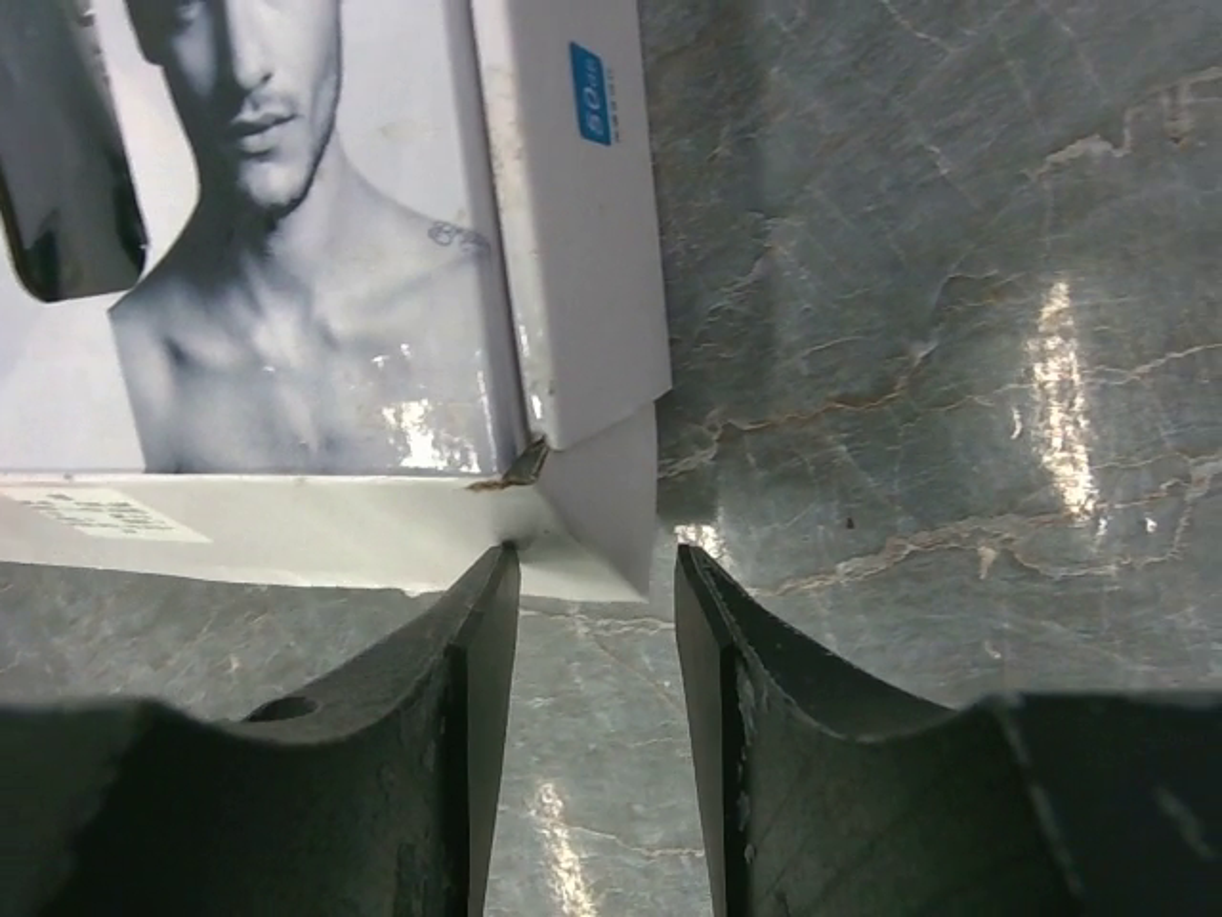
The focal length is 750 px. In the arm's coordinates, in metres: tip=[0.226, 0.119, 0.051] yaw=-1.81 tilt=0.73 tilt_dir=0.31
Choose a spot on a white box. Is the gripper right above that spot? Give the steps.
White box: pixel (388, 367)
Going straight down, the gripper lands at: (599, 563)
Error right in the picture ≈ -0.025 m
Error up in the picture ≈ 0.041 m
Picture right, in the arm's axes = (cos(yaw), sin(yaw)) = (cos(-1.81), sin(-1.81)) = (-0.237, -0.972)
Picture up, in the arm's axes = (-sin(yaw), cos(yaw)) = (0.972, -0.237)
Move = error right × picture right + error up × picture up = -0.025 × (-0.237, -0.972) + 0.041 × (0.972, -0.237) = (0.046, 0.015) m
Target = tip + move = (0.226, 0.119) + (0.046, 0.015) = (0.272, 0.134) m
Length of the move = √(0.046² + 0.015²) = 0.048 m
Lined up (within 0.02 m)? 0.048 ≥ 0.02, so no
